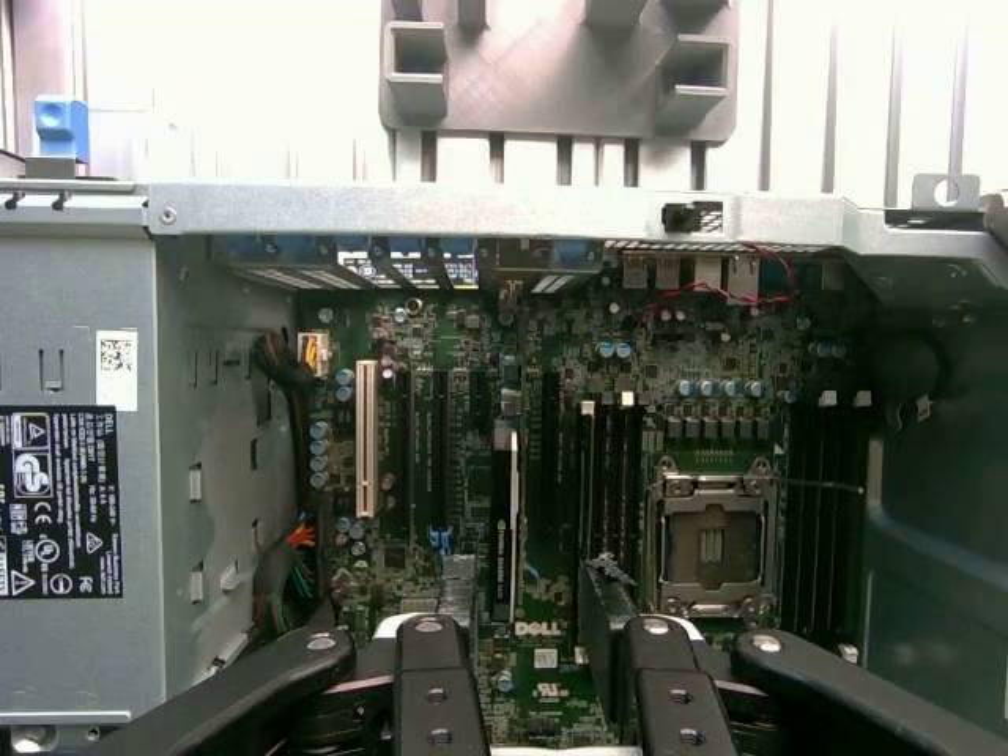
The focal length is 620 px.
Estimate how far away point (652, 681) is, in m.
0.088
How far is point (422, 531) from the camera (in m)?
0.352
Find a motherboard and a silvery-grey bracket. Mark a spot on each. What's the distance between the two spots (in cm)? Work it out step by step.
Motherboard: pixel (512, 440), depth ≈ 28.1 cm
Silvery-grey bracket: pixel (641, 70), depth ≈ 35.8 cm
Gap across the image ≈ 22.2 cm
Depth gap = 35.8 - 28.1 = 7.7 cm
Straight-line distance = √(gap across the image² + depth gap²) = √(22.2² + 7.7²) = 23.5 cm
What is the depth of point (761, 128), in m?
0.368
